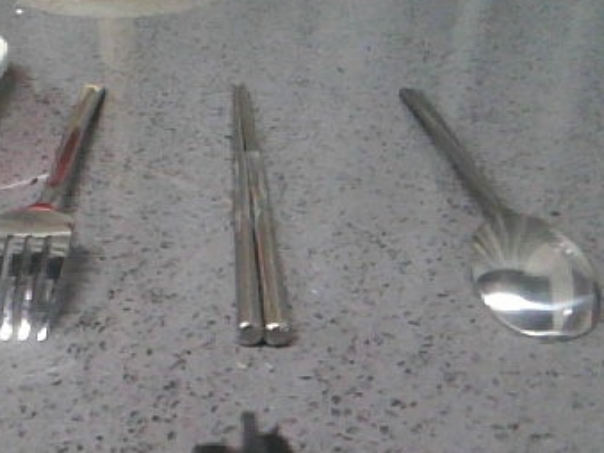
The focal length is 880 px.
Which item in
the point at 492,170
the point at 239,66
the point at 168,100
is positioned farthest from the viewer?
the point at 239,66

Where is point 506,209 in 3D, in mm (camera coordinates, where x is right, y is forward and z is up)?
(70, 311, 6)

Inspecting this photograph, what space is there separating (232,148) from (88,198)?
0.064 m

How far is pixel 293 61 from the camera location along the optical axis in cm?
43.6

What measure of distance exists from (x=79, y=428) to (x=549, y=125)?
25.7 cm

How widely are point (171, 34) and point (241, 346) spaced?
0.870 ft

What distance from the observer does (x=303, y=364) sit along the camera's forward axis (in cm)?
23.1

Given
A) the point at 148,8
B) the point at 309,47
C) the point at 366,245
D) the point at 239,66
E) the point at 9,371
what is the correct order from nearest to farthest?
the point at 9,371, the point at 366,245, the point at 239,66, the point at 309,47, the point at 148,8

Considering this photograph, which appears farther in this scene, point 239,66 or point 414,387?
point 239,66

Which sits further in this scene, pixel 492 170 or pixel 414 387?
pixel 492 170

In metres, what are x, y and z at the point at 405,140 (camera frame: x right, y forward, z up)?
(0.041, 0.362, 0.035)

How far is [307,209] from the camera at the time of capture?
0.305 meters

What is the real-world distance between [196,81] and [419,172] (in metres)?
0.122

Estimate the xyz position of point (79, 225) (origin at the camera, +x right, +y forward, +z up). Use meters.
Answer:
(-0.074, 0.285, 0.000)

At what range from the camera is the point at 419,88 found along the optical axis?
41.6cm

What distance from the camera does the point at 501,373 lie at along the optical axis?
0.771 feet

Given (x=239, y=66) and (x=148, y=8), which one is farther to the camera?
(x=148, y=8)

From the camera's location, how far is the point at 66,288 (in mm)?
252

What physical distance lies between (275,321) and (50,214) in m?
0.077

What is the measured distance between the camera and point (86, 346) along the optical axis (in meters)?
0.230

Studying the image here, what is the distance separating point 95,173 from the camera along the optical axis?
317 millimetres

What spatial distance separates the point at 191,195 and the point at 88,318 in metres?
0.079

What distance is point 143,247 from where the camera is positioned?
27.6cm
